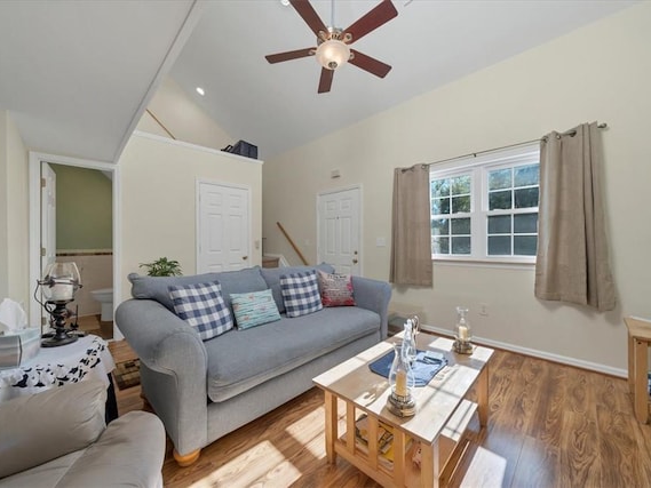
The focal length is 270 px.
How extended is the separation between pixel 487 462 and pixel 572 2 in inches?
134

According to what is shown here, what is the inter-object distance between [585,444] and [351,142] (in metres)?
3.85

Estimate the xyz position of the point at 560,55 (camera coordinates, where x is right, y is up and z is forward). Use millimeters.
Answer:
(2104, 1697, 2435)

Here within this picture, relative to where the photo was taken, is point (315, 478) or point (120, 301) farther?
point (120, 301)

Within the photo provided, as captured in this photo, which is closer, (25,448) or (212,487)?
(25,448)

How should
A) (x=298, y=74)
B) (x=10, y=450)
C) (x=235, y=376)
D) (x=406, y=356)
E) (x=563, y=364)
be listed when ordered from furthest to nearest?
(x=298, y=74), (x=563, y=364), (x=235, y=376), (x=406, y=356), (x=10, y=450)

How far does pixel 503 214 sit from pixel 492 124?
95 centimetres

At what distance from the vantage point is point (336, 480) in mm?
1232

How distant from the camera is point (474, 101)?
294 cm

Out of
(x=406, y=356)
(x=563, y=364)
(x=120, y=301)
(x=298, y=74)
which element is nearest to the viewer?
(x=406, y=356)

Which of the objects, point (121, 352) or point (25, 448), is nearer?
point (25, 448)

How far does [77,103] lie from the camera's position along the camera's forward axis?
1.81 meters

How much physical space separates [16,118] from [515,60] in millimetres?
4365

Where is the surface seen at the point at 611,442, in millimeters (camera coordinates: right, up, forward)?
(1547, -1077, 1474)

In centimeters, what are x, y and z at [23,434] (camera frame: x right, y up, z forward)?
(-84, -53, 73)

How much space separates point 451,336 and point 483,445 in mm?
1729

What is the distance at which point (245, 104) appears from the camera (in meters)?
4.56

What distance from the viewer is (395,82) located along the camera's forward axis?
3284 millimetres

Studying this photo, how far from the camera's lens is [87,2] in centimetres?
107

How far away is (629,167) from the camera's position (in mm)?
2157

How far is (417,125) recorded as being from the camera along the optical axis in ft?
11.0

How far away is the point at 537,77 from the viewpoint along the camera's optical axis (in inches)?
100

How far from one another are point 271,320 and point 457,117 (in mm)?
2959
